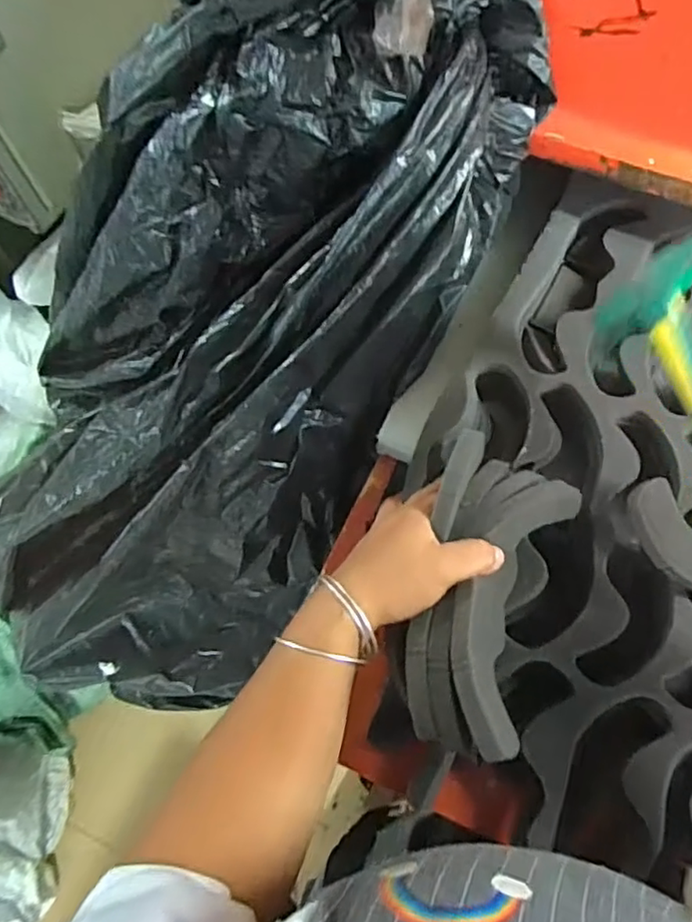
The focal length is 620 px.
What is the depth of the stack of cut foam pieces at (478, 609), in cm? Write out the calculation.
Opposite edges: (516, 470), (445, 749)
True size ~ 19.1 cm
Size in the image = sqrt((516 - 445)**2 + (749 - 470)**2) = 288 px
Depth = focal length * true size / size in the image = 620 * 19.1 / 288 = 41.1 cm
